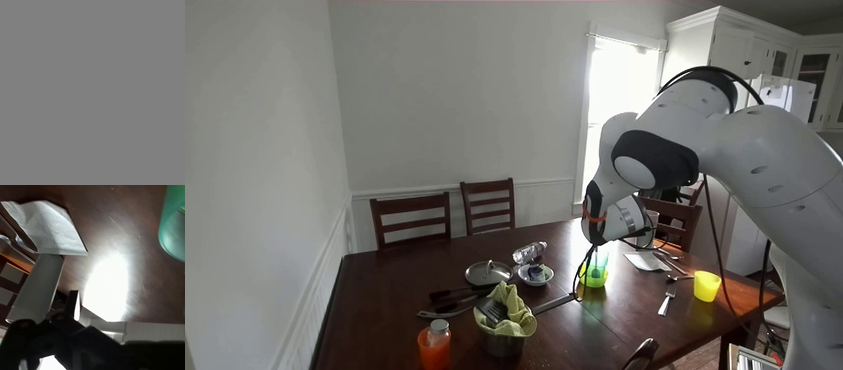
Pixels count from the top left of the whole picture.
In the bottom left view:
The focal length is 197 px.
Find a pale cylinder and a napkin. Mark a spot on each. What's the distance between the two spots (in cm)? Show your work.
Pale cylinder: pixel (38, 289), depth ≈ 49.4 cm
Napkin: pixel (48, 227), depth ≈ 44.5 cm
Offset across the image ≈ 14.9 cm
Depth offset = 49.4 − 44.5 = 4.9 cm
Distance = √(offset across the image² + depth offset²) = √(14.9² + 4.9²) = 15.7 cm
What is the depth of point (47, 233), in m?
0.466
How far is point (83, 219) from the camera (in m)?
0.396
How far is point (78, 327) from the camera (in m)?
0.101
